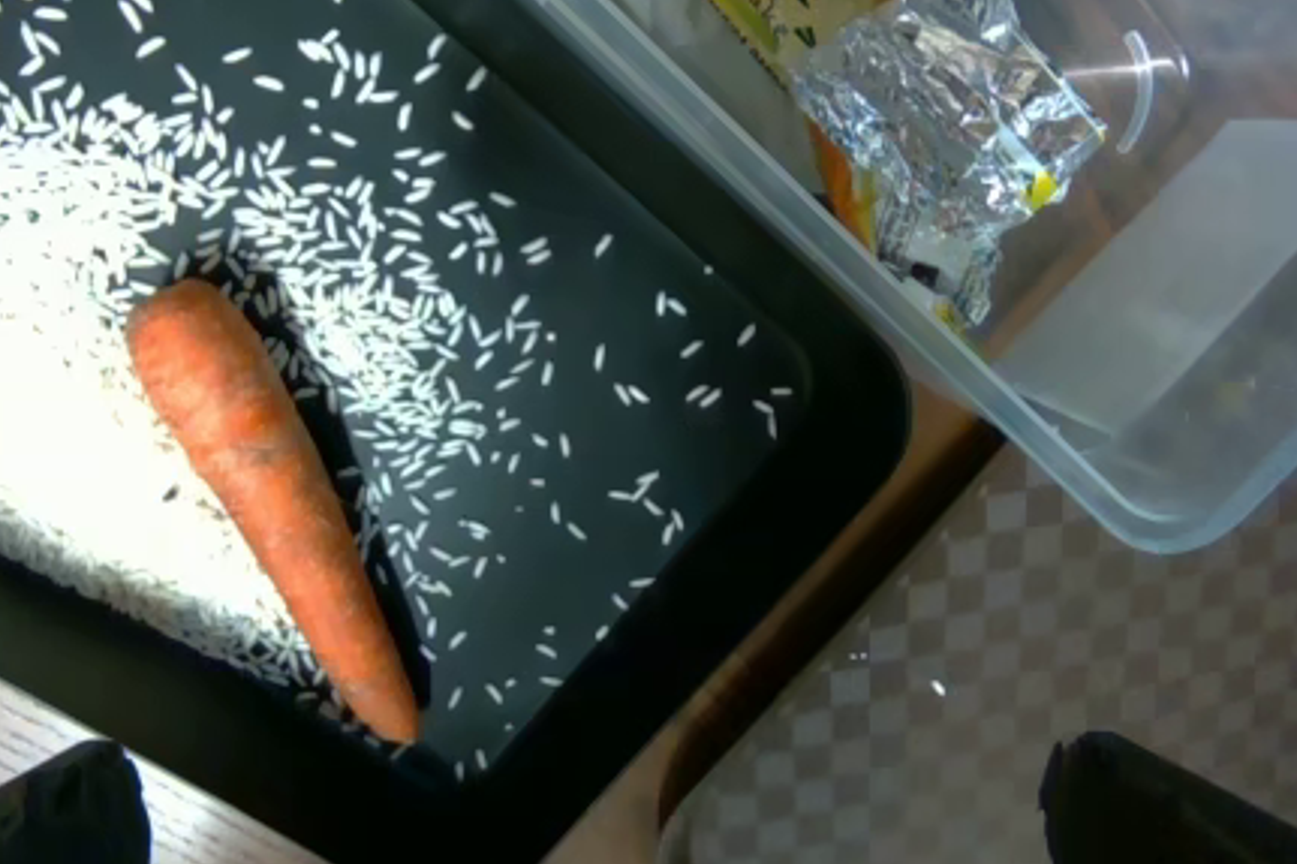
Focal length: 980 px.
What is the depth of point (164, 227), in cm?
23.3
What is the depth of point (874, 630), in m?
0.30
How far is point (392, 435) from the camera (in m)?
0.26
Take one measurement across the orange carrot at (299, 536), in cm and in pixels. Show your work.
Physical size ~ 13.3 cm
Edge pixels: (160, 292), (414, 736)
Size in the image = sqrt((414 - 160)**2 + (736 - 292)**2) = 512 px
